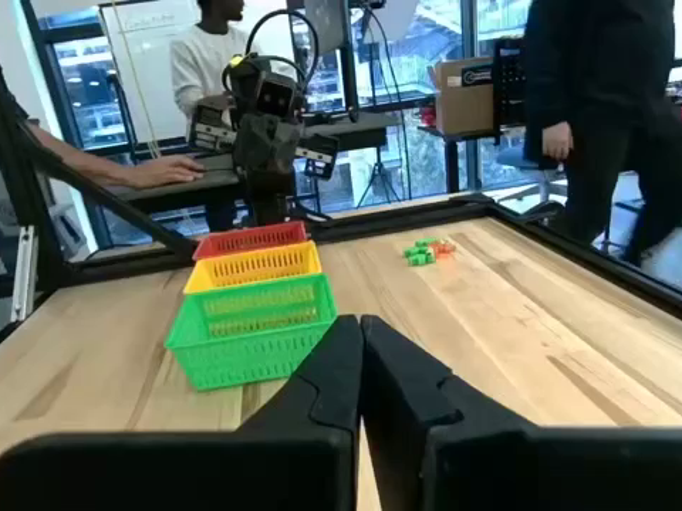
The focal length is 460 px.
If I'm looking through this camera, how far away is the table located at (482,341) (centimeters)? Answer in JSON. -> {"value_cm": 44.1}
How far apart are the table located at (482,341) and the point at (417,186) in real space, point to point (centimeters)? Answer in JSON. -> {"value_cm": 325.7}
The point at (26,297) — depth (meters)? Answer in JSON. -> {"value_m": 0.633}
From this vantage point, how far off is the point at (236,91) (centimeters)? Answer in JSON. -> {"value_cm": 59.5}
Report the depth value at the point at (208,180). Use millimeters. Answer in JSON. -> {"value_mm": 1145}
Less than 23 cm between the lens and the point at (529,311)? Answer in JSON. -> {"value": false}
